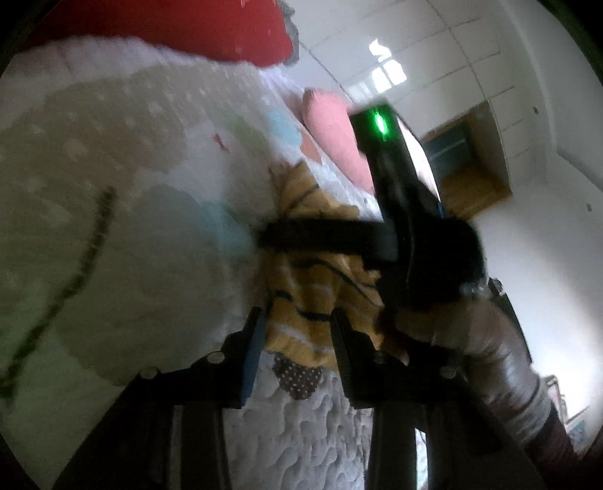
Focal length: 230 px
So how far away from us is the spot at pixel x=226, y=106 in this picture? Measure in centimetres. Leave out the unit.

25.4

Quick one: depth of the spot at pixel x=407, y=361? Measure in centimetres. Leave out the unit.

11.8

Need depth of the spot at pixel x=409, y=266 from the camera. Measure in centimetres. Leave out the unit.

9.6

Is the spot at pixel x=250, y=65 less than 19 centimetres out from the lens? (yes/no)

no

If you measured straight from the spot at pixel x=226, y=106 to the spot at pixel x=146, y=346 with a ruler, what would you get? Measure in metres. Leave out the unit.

0.295

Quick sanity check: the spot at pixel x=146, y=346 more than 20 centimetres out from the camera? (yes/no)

no

